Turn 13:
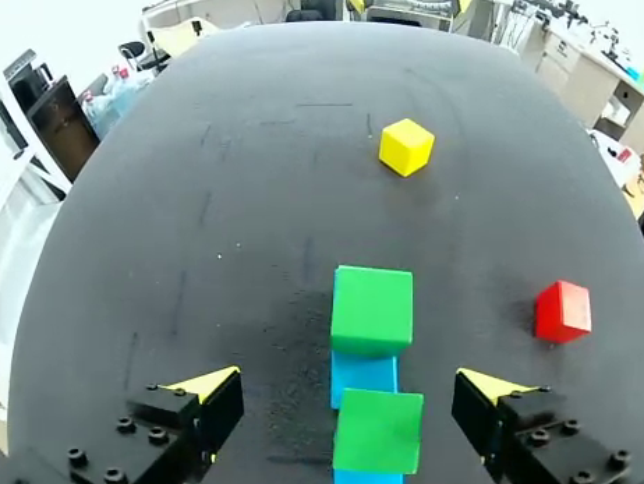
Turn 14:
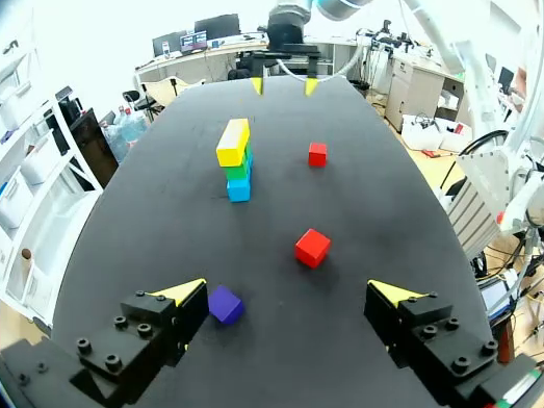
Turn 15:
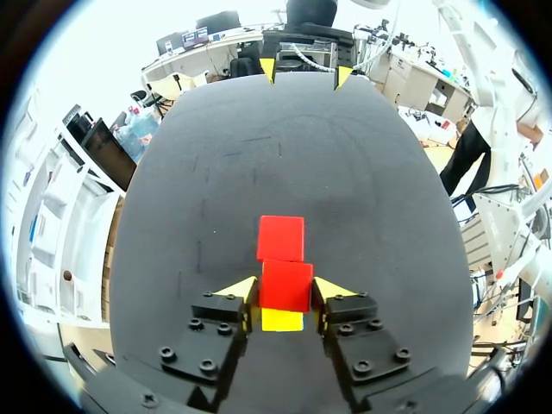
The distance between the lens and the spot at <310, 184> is 281 mm.
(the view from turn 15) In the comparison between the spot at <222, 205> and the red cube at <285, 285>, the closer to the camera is the red cube at <285, 285>.
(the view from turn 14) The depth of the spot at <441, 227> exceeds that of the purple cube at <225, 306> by 66 mm.
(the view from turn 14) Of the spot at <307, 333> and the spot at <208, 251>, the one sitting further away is the spot at <208, 251>.
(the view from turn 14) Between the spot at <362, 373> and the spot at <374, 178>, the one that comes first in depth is the spot at <362, 373>.
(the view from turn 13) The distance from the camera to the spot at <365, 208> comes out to 209 mm.
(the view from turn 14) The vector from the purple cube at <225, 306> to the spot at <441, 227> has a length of 333 mm.
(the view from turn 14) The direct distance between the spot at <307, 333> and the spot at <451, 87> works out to 2723 mm.
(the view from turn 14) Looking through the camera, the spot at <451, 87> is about 1527 mm away.
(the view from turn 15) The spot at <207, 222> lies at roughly 256 mm from the camera.
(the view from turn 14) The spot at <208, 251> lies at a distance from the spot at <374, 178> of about 298 mm.
